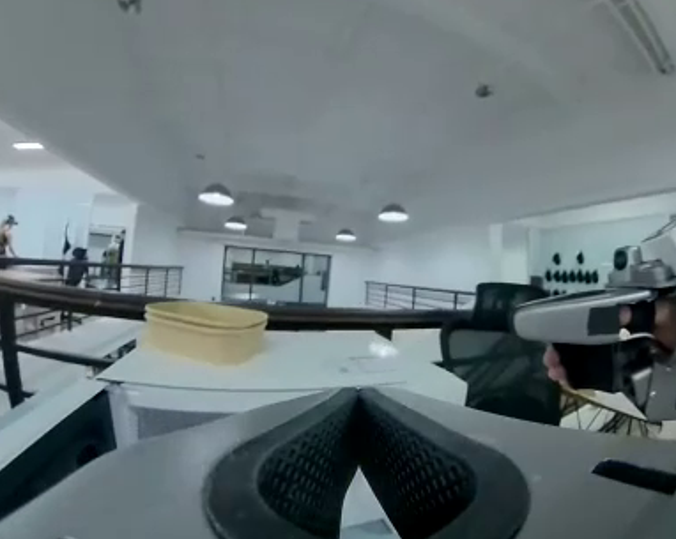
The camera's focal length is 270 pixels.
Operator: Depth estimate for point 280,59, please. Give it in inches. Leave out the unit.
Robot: 96.1
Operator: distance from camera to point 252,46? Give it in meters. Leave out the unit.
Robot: 2.248
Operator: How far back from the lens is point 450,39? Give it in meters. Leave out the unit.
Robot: 1.987
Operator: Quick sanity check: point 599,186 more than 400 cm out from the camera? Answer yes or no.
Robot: No
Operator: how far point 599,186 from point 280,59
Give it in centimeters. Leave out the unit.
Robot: 386.9
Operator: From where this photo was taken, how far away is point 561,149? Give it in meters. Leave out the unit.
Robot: 2.556
